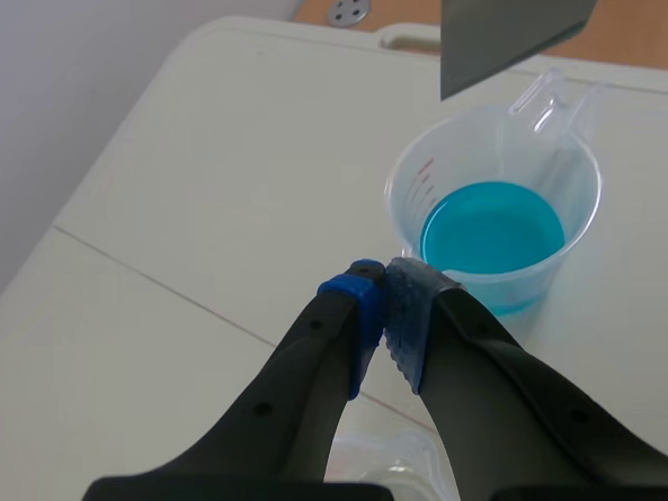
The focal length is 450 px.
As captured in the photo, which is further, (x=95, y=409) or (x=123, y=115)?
(x=123, y=115)

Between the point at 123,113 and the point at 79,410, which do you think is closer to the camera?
the point at 79,410

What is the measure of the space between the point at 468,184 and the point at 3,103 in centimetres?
49.3

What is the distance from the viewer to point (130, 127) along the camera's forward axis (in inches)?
17.62

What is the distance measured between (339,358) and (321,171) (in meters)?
0.265

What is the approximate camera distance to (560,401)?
67 millimetres

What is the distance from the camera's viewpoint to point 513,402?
0.071m

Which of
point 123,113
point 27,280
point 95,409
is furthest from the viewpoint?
point 123,113

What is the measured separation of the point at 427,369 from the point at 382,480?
0.161 m

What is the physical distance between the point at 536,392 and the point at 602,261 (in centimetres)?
21.9

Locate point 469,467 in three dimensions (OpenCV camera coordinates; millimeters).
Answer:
(27, 44, 87)

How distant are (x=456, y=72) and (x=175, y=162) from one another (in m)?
0.349

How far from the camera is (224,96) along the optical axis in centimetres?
41.8

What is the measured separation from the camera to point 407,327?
116 mm

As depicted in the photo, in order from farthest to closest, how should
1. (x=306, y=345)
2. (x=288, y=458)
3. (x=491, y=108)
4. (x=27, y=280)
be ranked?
(x=27, y=280) > (x=491, y=108) > (x=306, y=345) > (x=288, y=458)

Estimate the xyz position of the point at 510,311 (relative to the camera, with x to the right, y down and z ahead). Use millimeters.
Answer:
(100, 35, 247)

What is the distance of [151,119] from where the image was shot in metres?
0.439

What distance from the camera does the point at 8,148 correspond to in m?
0.492

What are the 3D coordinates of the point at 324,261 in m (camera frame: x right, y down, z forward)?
(-0.006, 0.008, 0.311)

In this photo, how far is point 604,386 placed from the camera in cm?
22.4

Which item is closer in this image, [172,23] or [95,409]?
[95,409]

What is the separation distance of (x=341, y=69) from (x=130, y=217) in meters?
0.225

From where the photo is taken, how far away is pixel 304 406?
0.070 metres
